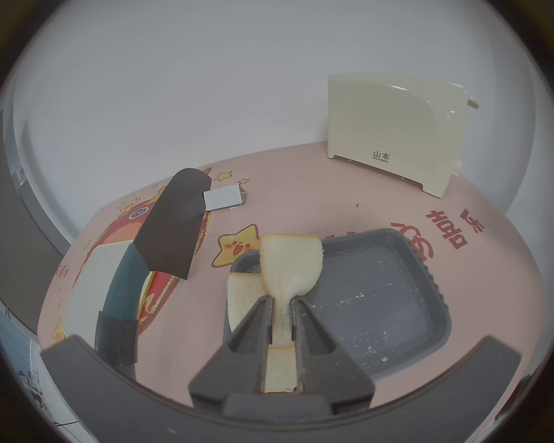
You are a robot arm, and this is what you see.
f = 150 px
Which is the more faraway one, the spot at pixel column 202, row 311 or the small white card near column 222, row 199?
small white card near column 222, row 199
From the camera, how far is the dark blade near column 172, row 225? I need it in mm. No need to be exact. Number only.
134
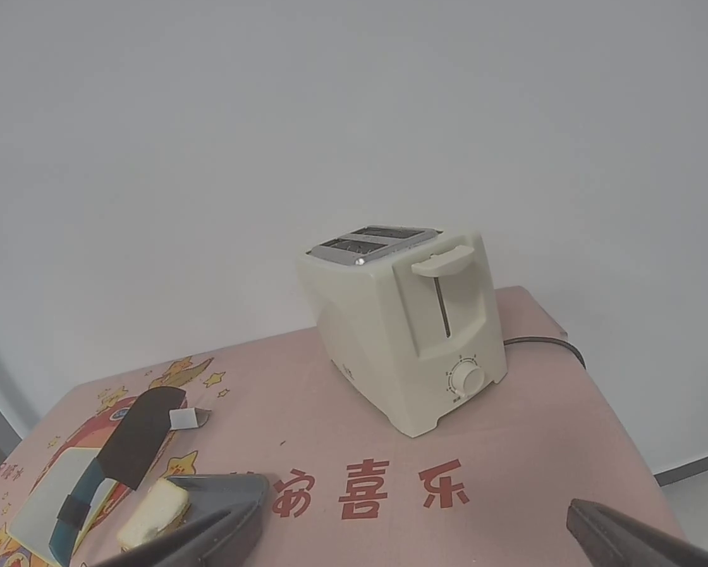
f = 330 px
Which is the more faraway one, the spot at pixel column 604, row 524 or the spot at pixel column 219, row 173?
spot at pixel column 219, row 173
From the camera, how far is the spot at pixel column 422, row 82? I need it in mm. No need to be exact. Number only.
535
